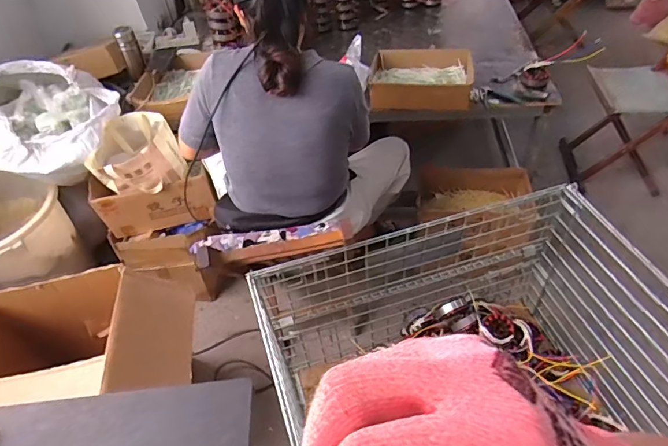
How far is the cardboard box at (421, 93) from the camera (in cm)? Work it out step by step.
Edge pixels: (370, 79), (475, 79)
True span ≈ 34.7 cm
Span in pixels = 475 - 370 = 105 px
Focal length ≈ 450 px
Depth = focal length * true span / span in pixels = 450 * 34.7 / 105 = 148.7 cm
